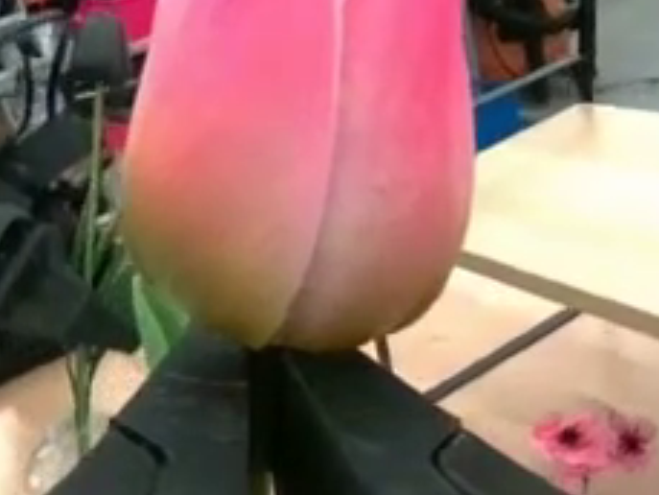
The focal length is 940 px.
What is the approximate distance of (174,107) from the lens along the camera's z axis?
8.7 centimetres

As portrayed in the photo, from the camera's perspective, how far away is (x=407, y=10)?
0.088 m

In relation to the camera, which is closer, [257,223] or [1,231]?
[257,223]

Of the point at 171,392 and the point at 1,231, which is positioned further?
the point at 1,231

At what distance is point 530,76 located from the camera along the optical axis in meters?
3.523

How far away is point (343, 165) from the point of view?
3.41 inches

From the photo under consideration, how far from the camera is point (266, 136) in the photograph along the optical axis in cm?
8.4

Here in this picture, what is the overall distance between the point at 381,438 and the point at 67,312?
417 millimetres

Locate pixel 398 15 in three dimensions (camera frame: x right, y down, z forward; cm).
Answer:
(0.6, -2.2, 8.8)

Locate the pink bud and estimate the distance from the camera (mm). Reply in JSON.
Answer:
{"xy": [300, 84], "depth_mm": 84}

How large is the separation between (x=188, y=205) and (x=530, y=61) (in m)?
3.597

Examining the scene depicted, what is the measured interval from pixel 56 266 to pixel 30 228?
25 mm

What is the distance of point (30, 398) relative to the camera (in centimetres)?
73.1

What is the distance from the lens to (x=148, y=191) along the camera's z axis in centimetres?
9.0

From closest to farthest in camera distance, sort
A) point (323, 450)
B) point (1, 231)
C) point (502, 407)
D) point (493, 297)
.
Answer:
1. point (323, 450)
2. point (1, 231)
3. point (502, 407)
4. point (493, 297)

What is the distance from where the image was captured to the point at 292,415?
88 millimetres

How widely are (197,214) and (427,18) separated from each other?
0.029 meters

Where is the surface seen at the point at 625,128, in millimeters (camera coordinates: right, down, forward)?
(175, -73, 600)
